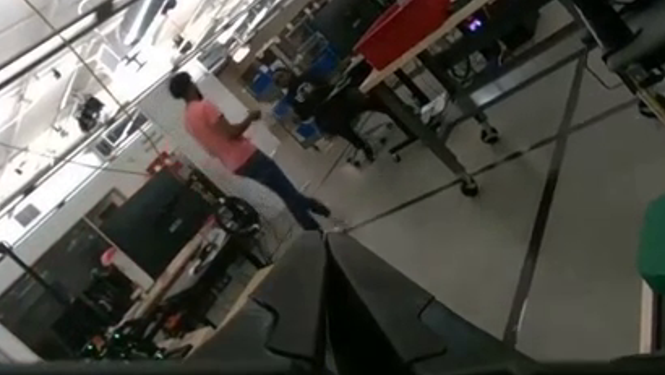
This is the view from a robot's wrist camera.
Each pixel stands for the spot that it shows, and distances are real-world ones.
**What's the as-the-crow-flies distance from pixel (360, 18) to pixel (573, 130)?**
Straight line: 2.001 metres.

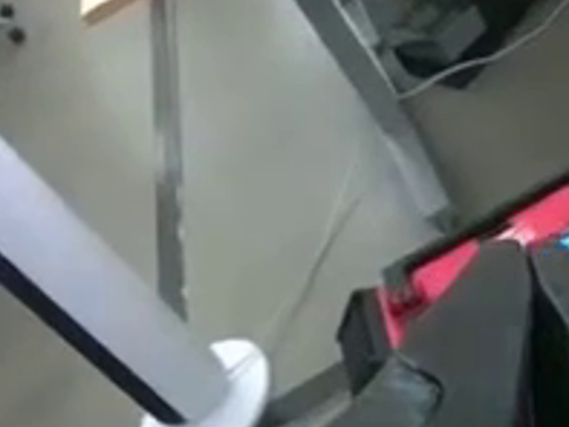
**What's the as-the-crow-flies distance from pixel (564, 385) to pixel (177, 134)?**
Straight line: 2.755 metres.

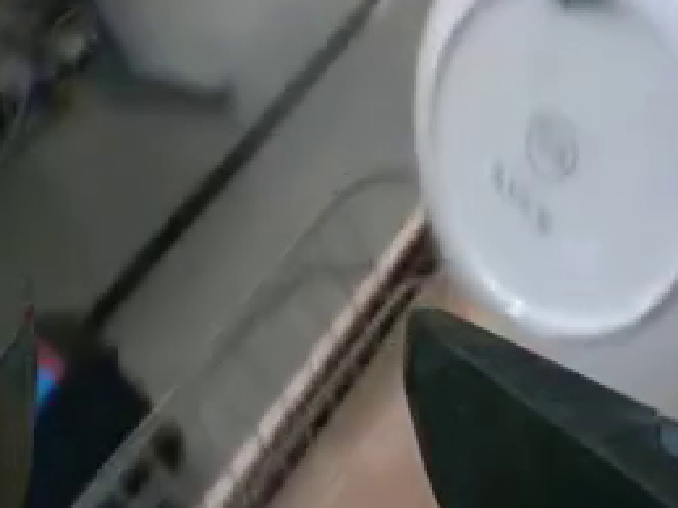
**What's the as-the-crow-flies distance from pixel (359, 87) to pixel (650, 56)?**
Straight line: 1.903 metres.

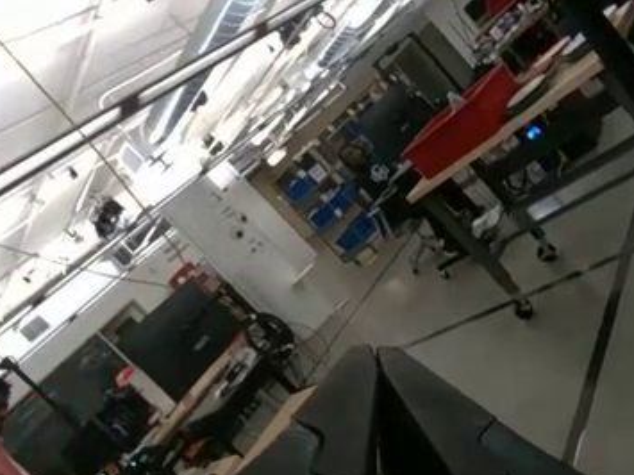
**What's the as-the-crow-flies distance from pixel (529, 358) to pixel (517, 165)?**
Straight line: 1.165 metres.

